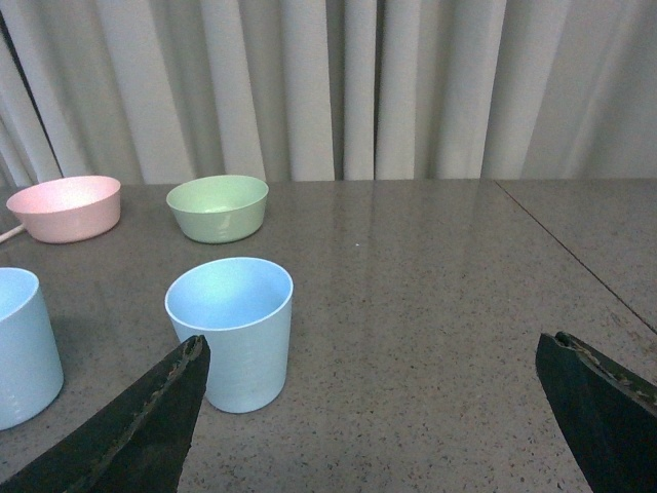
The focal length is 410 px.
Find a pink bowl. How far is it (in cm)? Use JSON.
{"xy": [83, 213], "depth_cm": 45.8}
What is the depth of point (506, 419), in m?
0.26
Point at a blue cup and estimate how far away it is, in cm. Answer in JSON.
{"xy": [233, 302], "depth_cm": 29.0}
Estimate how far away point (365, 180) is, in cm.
65.2
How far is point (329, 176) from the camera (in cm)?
65.3
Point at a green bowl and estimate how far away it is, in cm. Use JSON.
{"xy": [227, 220], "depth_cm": 44.8}
